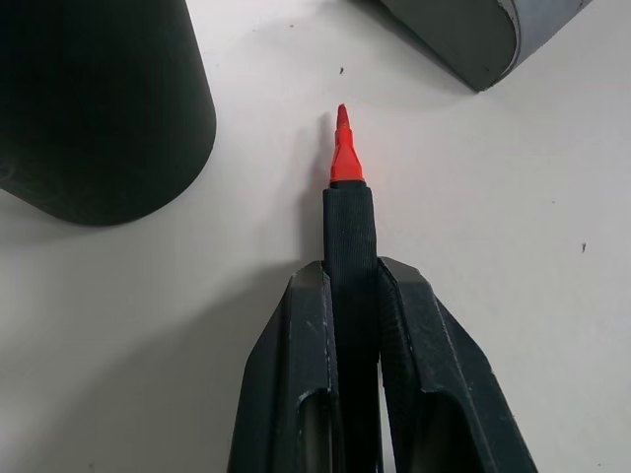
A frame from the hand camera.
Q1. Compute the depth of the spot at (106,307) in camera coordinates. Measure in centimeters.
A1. 9.5 centimeters

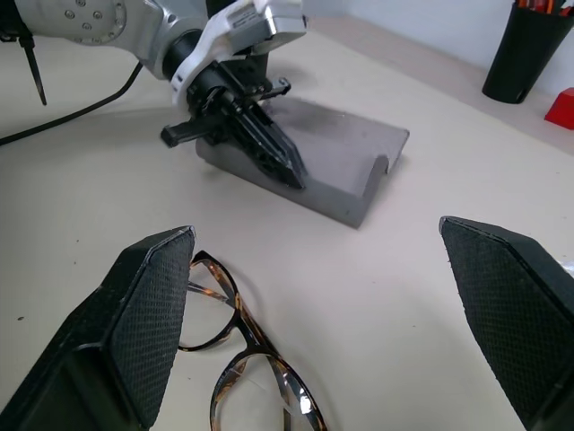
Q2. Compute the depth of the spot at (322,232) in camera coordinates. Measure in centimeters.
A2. 26.4 centimeters

